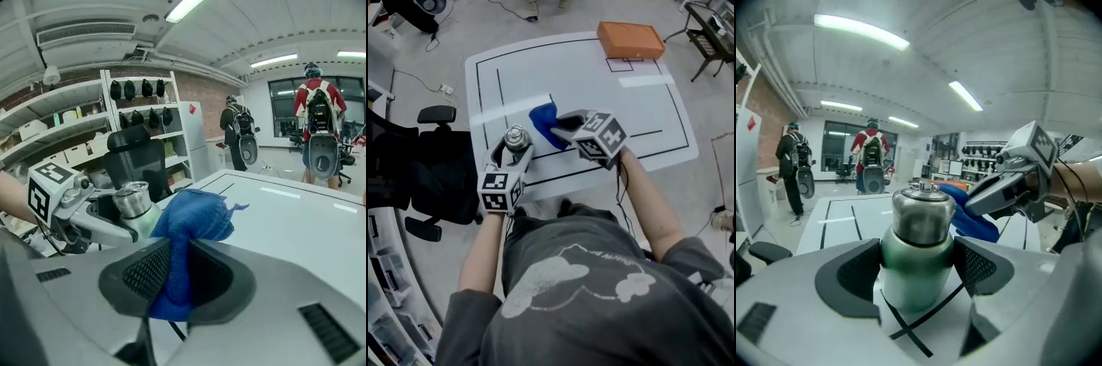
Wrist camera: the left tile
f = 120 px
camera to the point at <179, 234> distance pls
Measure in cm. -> 10 cm.
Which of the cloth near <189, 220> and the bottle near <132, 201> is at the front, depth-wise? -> The cloth.
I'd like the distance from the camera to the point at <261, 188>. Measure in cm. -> 32 cm.
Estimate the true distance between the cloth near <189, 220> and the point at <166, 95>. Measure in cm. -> 196 cm.
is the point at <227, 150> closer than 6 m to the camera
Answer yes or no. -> Yes.
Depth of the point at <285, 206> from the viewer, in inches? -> 9 in.
